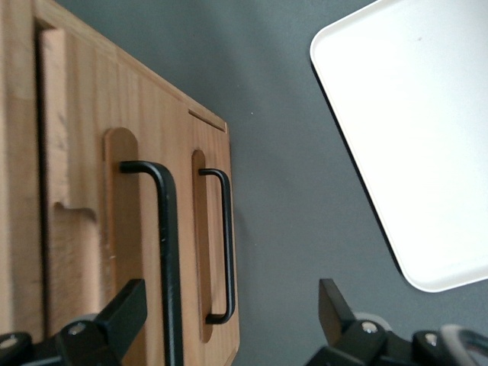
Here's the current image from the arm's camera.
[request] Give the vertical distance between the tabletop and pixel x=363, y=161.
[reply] 0.0 cm
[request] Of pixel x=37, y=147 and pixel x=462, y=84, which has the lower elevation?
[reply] Pixel x=462, y=84
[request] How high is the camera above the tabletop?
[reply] 42.3 cm
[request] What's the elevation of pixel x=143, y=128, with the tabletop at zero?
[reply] 23.6 cm
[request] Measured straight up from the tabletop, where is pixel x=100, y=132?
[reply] 28.2 cm
